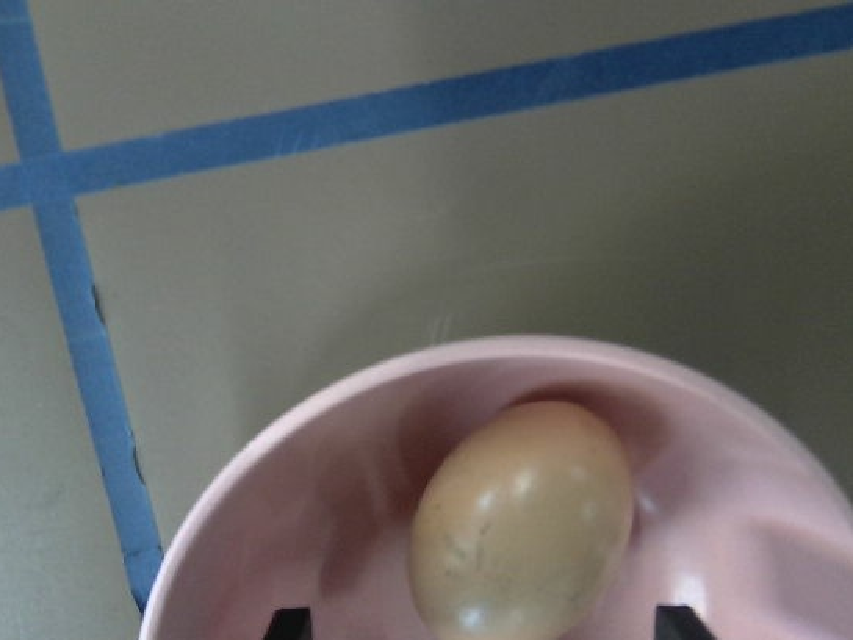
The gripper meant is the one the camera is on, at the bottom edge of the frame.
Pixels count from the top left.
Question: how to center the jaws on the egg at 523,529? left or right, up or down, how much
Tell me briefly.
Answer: 7 mm to the right and 28 mm up.

